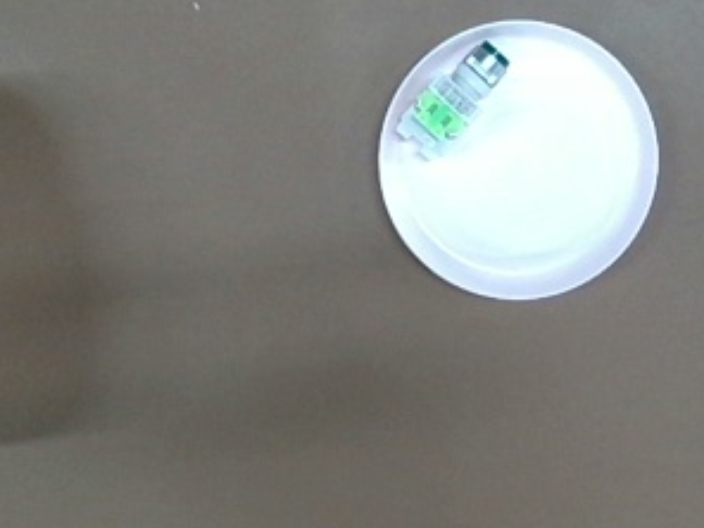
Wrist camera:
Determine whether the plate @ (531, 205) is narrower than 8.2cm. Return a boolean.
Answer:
False
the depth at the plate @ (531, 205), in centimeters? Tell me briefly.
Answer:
62.1cm from the camera.
